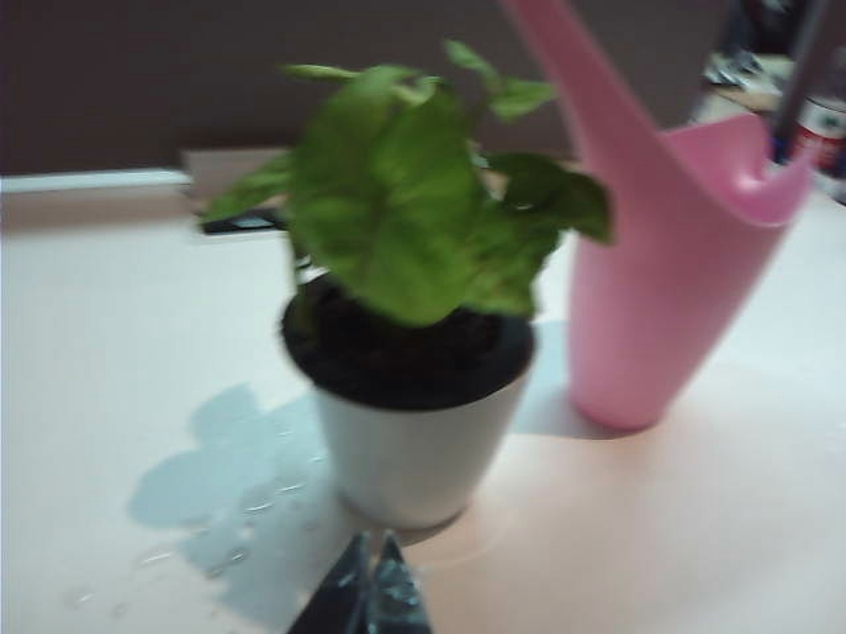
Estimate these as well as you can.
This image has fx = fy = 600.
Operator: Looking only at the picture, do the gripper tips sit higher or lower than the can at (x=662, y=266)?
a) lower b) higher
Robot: a)
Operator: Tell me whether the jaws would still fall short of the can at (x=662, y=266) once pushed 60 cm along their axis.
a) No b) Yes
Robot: a)
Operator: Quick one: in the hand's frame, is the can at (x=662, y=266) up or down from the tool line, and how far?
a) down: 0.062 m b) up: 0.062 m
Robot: a)
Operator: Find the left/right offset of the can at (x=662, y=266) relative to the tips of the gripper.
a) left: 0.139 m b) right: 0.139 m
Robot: b)
